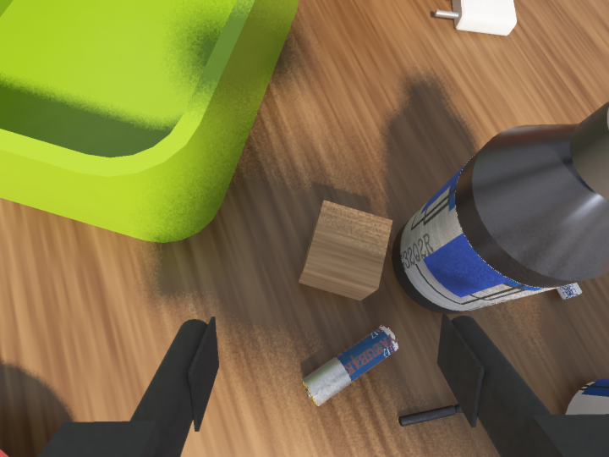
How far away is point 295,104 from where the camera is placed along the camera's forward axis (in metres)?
0.249

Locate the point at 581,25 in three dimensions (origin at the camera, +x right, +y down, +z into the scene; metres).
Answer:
(0.213, -0.156, 0.298)

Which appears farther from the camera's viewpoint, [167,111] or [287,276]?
[167,111]

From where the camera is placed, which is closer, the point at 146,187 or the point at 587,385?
the point at 146,187

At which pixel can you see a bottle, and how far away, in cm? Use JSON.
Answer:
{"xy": [512, 220], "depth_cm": 12.5}

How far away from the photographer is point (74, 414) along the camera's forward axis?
0.591ft

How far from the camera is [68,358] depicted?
0.188 meters

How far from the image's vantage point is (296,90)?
25.2cm

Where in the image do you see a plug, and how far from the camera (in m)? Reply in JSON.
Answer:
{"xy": [482, 16], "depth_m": 0.272}

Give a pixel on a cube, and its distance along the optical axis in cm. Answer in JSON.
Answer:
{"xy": [346, 251], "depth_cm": 18.2}

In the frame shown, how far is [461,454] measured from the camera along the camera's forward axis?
191 millimetres

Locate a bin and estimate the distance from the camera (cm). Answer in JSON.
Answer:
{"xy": [130, 104], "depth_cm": 23.4}

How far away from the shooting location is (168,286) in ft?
0.668

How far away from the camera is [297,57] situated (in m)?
0.262

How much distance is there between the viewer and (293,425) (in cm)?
18.8

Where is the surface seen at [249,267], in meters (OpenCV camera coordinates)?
(-0.030, 0.021, 0.211)

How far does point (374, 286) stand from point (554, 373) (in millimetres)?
118

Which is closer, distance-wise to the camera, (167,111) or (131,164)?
(131,164)

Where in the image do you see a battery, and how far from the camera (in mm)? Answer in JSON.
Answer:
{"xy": [350, 365], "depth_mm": 186}

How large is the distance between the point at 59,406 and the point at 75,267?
6.6cm

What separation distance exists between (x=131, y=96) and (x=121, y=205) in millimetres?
106

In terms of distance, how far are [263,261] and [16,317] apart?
0.408 feet
